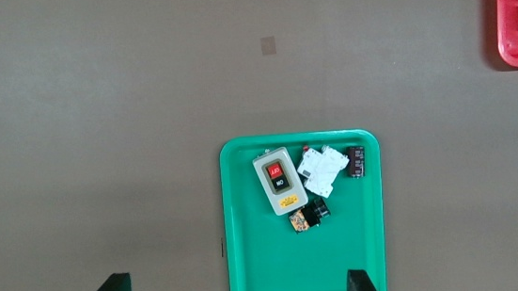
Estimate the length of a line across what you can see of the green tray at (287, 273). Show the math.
Physical span ≈ 26.4 cm
Edges: (226, 235), (382, 224)
Apparent span = sqrt((382 - 226)^2 + (235 - 224)^2) = 156 px
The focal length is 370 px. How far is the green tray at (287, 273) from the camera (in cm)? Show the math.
Depth = focal length * physical span / apparent span = 370 * 26.4 / 156 = 62.6 cm
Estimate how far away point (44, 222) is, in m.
0.634
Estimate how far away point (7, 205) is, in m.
0.632
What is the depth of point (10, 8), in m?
0.606
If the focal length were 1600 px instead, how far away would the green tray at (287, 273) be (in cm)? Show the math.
Depth = focal length * physical span / apparent span = 1600 * 26.4 / 156 = 270.8 cm
